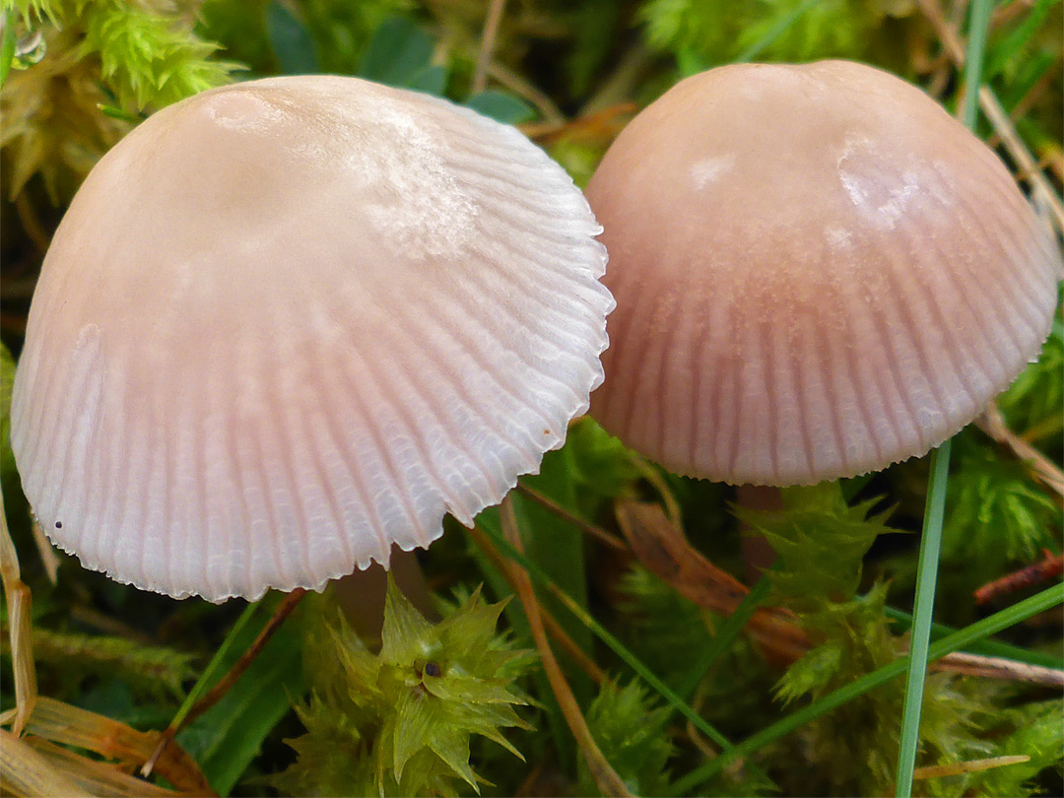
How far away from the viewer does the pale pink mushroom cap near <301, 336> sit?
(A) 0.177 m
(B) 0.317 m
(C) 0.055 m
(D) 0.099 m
C
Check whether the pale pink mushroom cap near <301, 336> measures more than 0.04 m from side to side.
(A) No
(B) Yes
A
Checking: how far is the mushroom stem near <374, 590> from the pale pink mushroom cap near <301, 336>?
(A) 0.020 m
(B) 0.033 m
A
